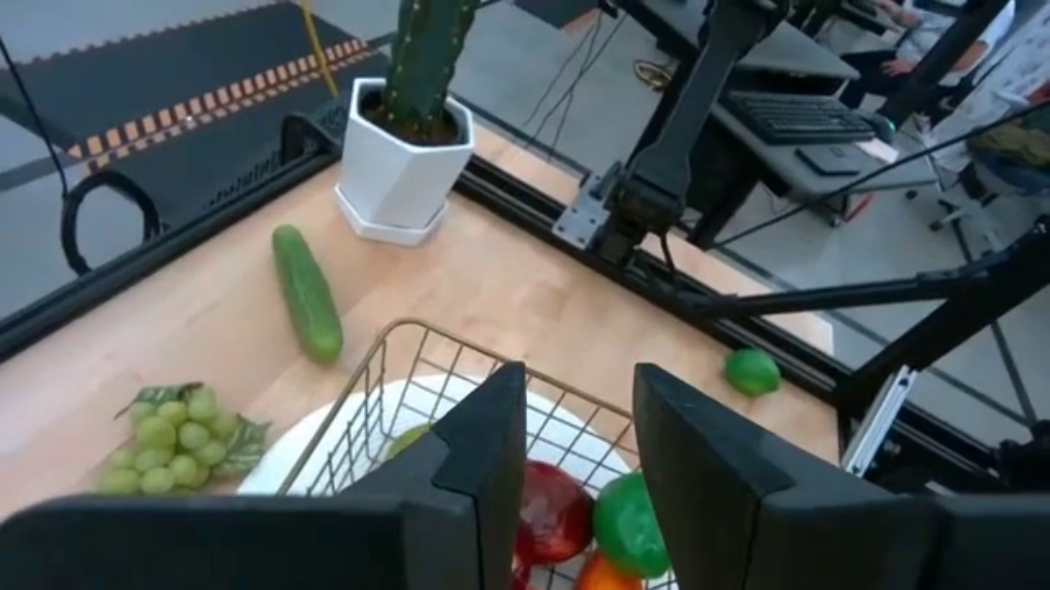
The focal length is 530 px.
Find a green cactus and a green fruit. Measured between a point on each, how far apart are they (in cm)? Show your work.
Green cactus: pixel (410, 117), depth ≈ 54.0 cm
Green fruit: pixel (752, 371), depth ≈ 63.0 cm
Gap in the image plane ≈ 47.1 cm
Depth gap = 63.0 - 54.0 = 9.0 cm
Straight-line distance = √(gap in the image plane² + depth gap²) = √(47.1² + 9.0²) = 48.0 cm
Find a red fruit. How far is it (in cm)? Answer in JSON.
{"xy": [555, 499], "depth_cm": 39.3}
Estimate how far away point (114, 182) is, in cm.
131.3
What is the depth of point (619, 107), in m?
3.128
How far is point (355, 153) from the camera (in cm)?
54.6
